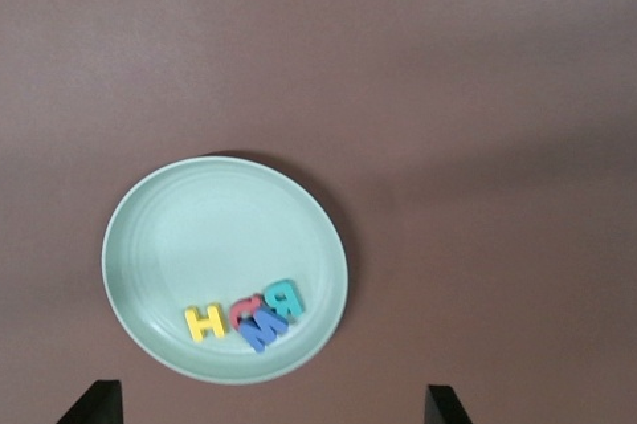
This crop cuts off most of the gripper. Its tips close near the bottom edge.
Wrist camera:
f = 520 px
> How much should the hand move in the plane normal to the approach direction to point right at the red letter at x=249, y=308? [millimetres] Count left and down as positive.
(39, 39)
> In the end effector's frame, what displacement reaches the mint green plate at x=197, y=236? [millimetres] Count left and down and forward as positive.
(81, -22, 266)
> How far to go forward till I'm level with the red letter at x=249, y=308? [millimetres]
270
